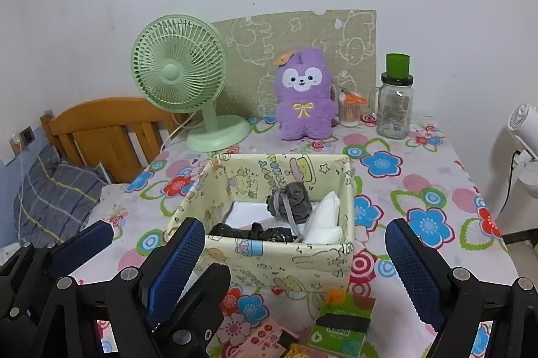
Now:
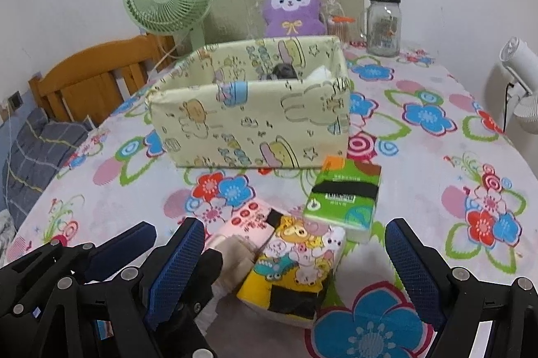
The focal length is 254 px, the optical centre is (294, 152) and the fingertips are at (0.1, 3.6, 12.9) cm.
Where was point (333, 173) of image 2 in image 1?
[334, 307]
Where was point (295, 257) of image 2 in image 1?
out of view
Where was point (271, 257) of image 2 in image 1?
out of view
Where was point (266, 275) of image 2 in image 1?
out of view
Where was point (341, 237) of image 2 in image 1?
out of view
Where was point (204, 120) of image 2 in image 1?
[224, 260]
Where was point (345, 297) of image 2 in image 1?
out of view
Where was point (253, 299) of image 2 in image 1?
out of view
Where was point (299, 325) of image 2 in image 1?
out of view
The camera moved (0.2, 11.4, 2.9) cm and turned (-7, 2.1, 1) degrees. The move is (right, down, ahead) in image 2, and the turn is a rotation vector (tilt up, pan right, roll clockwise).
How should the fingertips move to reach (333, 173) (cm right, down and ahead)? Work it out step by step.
Match in image 1: (334, 307)
Lens distortion: too large to triangulate
Depth ≈ 21.7 cm
Right of the camera = (x − centre x) × depth ÷ focal length = (333 − 294) × 21.7 ÷ 254 = 3.3 cm
Down from the camera = (y − centre y) × depth ÷ focal length = (173 − 152) × 21.7 ÷ 254 = 1.8 cm
From the fingertips = (right, down, depth) − fingertips = (3.3, 1.8, 21.7) − (0.1, 3.6, 12.9) = (3.2, -1.8, 8.8) cm
Would the fingertips close on that exact spot? no
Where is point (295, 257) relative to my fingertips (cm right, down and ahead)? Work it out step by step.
Match in image 1: out of view, so can't triangulate
Depth ≈ 15.8 cm
Right of the camera ≈ 0.1 cm
Down from the camera ≈ 6.9 cm
From the fingertips = (right, down, depth) − fingertips = (0.1, 6.9, 15.8) − (0.1, 3.6, 12.9) = (0.0, 3.3, 2.9) cm
Would the fingertips close on that exact spot? no
